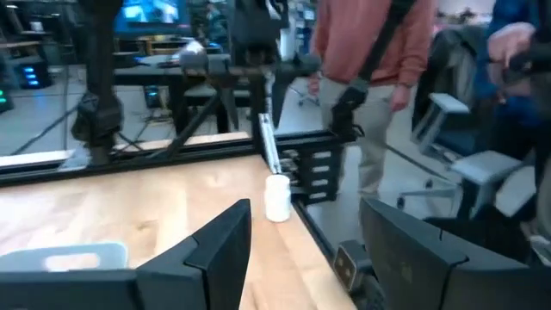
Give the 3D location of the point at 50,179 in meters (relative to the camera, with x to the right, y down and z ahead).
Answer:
(-0.489, 0.047, 0.593)

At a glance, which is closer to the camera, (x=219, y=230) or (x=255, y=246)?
(x=219, y=230)

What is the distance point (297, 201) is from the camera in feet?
1.739

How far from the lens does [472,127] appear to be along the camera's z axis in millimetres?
1584

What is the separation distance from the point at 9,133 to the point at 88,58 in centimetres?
356.4

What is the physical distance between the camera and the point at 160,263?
0.197 feet

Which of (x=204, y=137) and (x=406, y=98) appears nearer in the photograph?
(x=204, y=137)

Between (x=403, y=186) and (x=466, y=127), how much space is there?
790 mm

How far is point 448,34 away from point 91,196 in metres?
1.872

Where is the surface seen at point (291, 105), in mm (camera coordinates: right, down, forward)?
(207, -794, 4242)

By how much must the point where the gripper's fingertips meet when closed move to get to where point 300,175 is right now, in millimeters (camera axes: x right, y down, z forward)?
(52, 30, 673)

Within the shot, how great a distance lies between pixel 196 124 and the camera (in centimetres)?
64.9

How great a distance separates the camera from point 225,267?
0.237 ft

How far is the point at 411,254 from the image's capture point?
2.79 inches

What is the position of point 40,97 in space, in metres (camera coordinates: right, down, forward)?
(-3.605, -0.914, 4.193)

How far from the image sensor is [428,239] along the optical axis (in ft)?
0.225

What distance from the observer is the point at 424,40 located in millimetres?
1330

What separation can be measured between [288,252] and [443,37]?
1.728m

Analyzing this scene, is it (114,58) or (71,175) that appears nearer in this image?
(114,58)

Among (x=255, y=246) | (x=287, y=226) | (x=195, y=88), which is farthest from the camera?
(x=195, y=88)

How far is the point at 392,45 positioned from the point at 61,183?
4.637 ft

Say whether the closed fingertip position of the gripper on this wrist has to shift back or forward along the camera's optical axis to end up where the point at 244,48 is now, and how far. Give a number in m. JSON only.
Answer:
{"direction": "forward", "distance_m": 0.238}

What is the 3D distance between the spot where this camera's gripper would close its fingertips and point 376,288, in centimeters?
26.2

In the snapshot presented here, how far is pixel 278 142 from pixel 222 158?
156mm

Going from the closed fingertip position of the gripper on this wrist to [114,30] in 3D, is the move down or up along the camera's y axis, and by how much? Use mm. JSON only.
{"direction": "up", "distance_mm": 262}

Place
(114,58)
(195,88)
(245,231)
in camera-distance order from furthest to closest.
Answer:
(195,88) > (114,58) > (245,231)

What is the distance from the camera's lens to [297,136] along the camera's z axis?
79.2 centimetres
